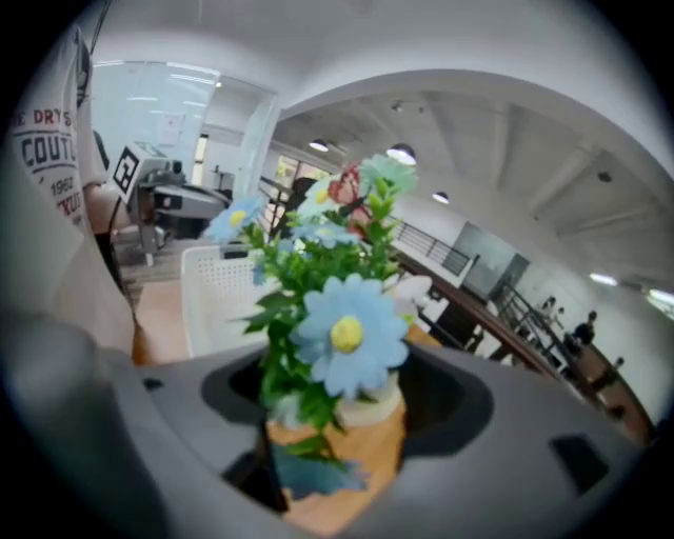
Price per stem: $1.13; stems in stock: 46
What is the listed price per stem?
$1.13 per stem
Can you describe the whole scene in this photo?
A wide, round fisheye view shows a bunch of artificial-looking flowers and green leaves in front of a grey gripper. Behind them is a bright indoor space with white walls, hanging lamps, glass panels and railings. Printed fabric hangs at the left, and some people are visible in the distance at the right.
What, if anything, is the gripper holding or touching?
The flowers are right in front of the gripper, but it isn't clear whether it is touching them.
Answer this for the image: the point at x=200, y=212 closer to the camera than the basket located at x=216, y=295? Write 1 for yes and 0 for no.
1
